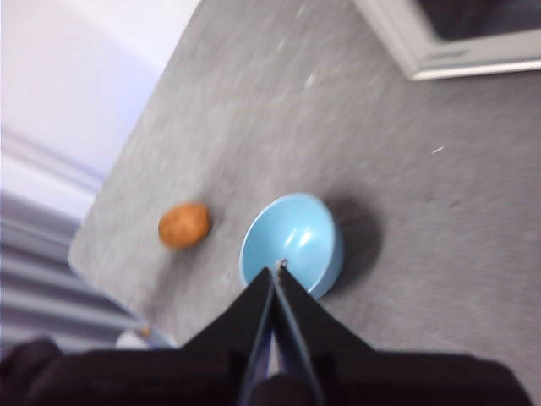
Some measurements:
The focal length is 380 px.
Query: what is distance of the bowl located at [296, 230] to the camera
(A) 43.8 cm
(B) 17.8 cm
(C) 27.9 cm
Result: (A)
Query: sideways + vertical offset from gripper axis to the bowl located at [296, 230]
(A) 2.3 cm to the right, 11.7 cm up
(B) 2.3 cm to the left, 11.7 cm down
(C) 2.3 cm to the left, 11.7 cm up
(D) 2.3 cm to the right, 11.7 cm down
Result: (D)
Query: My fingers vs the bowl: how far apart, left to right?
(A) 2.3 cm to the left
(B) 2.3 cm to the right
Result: (B)
